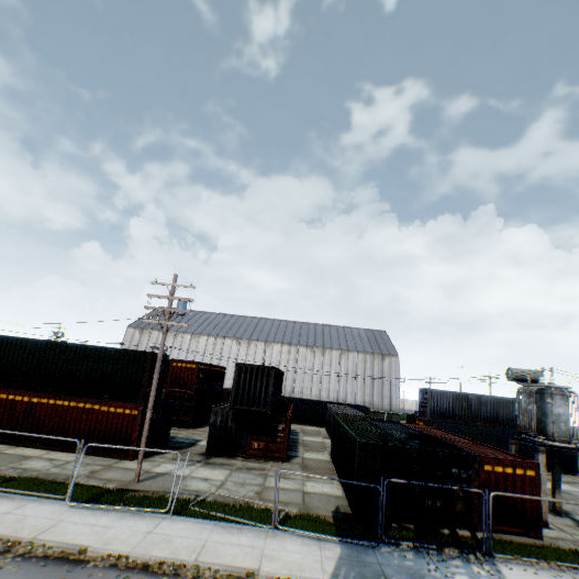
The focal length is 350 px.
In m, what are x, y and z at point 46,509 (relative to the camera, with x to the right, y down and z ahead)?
(-8.43, 7.75, 11.94)

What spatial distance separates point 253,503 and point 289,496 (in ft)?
7.25

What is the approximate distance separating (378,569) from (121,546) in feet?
25.3

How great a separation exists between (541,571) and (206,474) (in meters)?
14.5

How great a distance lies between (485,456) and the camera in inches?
587

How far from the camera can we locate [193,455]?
2176 centimetres

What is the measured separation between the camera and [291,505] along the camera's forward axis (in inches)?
582

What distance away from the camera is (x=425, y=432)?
75.1ft

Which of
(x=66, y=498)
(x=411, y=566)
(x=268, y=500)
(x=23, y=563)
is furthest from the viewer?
(x=268, y=500)

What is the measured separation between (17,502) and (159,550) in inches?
247

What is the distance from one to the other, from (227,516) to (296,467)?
9.47 m

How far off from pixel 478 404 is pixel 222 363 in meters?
39.3

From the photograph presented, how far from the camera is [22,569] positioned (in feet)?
28.8

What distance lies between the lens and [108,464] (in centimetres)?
1794

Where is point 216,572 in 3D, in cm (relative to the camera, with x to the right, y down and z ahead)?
(-202, 798, 943)

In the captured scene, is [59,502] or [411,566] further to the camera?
[59,502]

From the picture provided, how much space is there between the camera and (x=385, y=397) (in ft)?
184

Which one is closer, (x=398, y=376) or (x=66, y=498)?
(x=66, y=498)

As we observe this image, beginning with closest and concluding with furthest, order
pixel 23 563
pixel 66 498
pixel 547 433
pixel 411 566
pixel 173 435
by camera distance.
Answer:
pixel 23 563
pixel 411 566
pixel 66 498
pixel 547 433
pixel 173 435

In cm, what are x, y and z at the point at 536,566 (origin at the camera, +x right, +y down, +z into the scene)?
(840, 952, 1139)

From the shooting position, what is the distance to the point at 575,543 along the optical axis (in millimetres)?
14010

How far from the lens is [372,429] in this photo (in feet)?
70.2

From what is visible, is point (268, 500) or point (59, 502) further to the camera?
point (268, 500)
